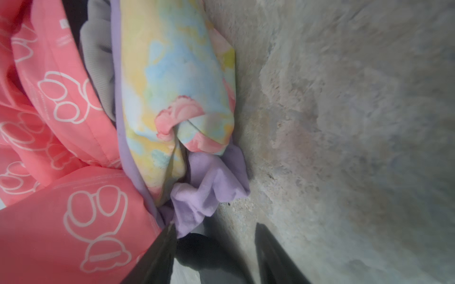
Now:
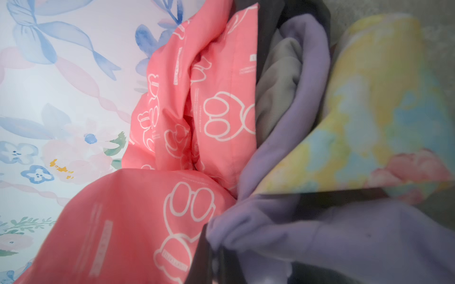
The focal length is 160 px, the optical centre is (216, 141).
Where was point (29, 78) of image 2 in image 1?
out of view
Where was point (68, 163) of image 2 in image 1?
out of view
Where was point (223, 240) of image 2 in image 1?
moved
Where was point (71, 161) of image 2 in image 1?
out of view
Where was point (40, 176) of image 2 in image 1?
out of view
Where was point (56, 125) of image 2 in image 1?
out of view
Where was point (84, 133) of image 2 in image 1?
out of view
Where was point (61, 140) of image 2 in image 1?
out of view
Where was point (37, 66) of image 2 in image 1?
out of view
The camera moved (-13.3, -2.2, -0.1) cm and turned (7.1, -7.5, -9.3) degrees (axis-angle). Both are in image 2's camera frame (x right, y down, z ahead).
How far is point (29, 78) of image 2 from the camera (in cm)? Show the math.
Match in image 1: out of view, so can't triangulate
Depth by eye ≈ 31.1 cm
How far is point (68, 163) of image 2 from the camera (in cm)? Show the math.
Match in image 1: out of view, so can't triangulate
Depth by eye ≈ 43.5 cm
